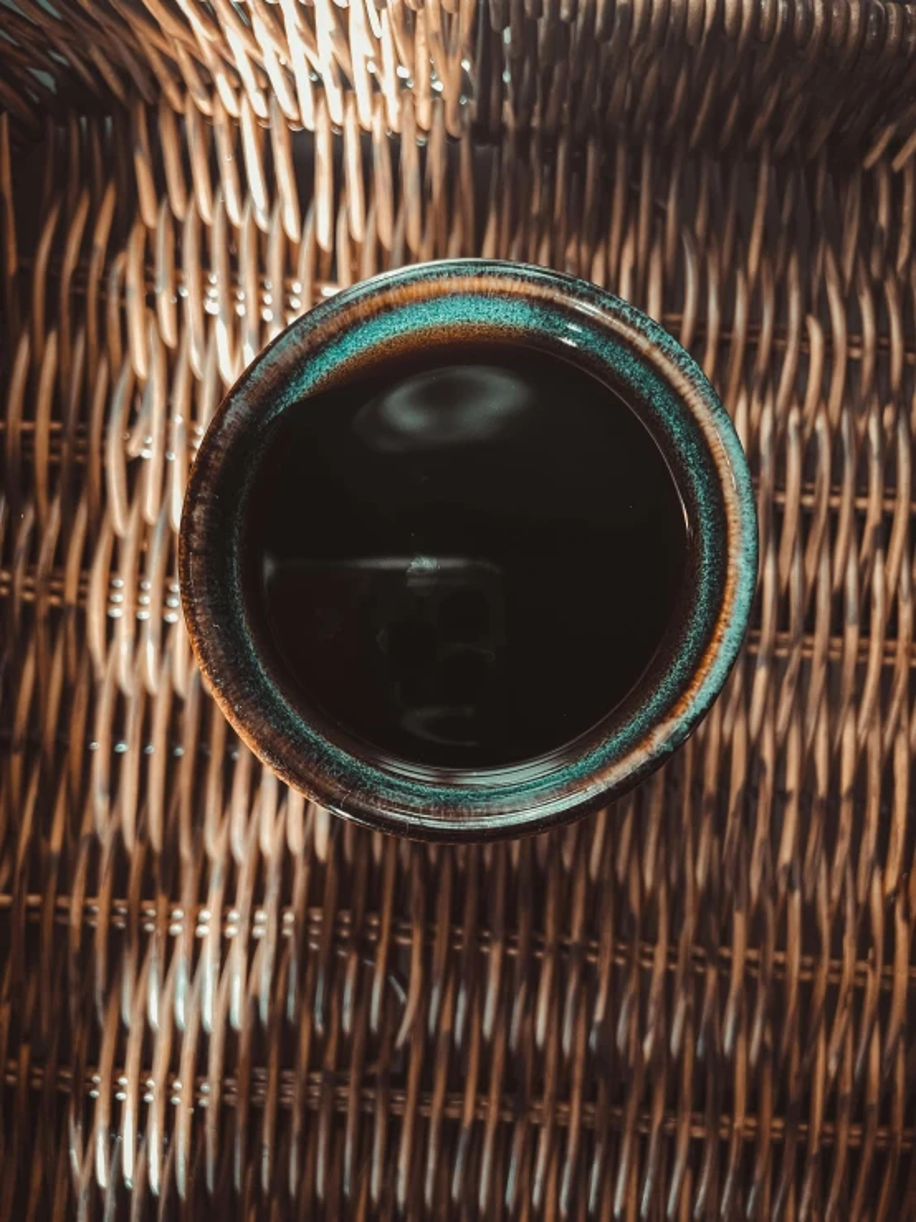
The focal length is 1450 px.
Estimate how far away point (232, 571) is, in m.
0.216
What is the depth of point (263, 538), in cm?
22.1
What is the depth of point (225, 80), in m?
0.262
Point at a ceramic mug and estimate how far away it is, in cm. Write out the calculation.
Location: (468, 324)
Opposite edges: (359, 821), (592, 285)
Size in pixels = √((592 - 359)² + (821 - 285)²) = 584 px
Real size ≈ 8.5 cm
Depth = focal length · real size / size in pixels = 1450 · 8.5 / 584 = 21.1 cm
